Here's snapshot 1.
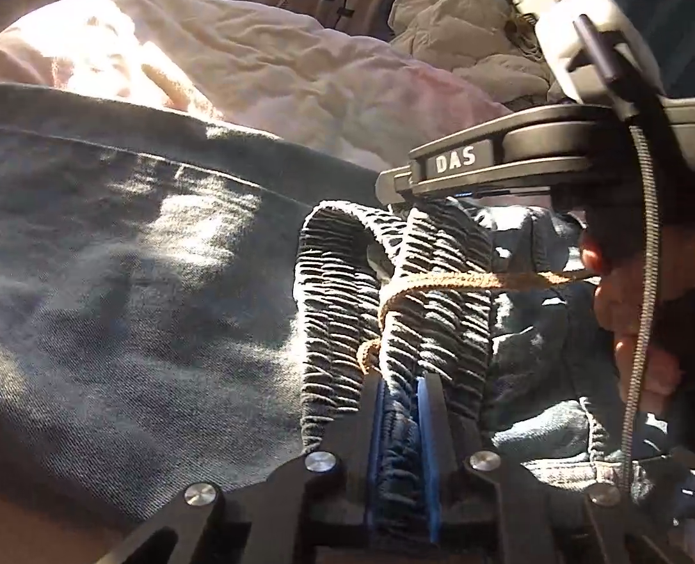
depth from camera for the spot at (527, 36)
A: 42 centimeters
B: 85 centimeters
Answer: B
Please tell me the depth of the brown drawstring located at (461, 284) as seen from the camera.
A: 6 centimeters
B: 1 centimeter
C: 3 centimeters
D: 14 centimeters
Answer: D
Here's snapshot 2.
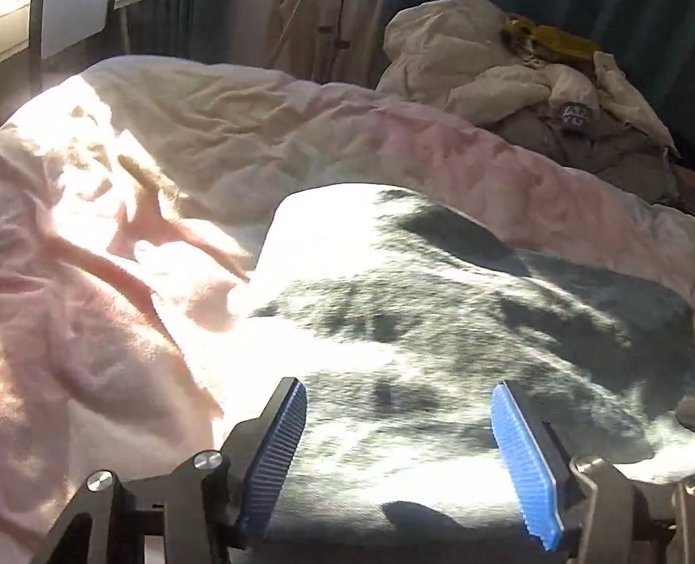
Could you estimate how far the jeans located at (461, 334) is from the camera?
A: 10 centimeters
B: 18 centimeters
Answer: B
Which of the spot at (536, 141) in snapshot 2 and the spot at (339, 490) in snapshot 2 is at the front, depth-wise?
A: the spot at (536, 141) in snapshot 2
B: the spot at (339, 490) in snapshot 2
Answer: B
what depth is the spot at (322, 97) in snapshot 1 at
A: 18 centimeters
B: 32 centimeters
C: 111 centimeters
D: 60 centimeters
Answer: B
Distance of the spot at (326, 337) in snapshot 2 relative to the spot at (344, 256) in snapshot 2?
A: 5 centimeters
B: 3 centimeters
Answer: A
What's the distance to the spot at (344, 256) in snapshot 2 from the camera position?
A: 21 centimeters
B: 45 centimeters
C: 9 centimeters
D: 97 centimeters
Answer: A
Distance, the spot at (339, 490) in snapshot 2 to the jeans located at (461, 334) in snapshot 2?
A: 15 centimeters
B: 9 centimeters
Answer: B
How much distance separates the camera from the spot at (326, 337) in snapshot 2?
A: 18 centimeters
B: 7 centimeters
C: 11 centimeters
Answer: A
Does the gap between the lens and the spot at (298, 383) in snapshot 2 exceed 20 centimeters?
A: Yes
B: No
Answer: B
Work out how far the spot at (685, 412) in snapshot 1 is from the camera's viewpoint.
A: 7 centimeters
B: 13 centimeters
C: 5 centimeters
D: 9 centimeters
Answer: D
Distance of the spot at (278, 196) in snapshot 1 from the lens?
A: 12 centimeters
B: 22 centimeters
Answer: B
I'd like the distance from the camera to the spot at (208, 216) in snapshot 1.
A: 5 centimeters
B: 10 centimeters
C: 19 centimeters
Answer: C
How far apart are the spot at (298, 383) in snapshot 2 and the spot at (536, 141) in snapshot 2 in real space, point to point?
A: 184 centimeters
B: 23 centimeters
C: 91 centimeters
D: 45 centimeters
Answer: C
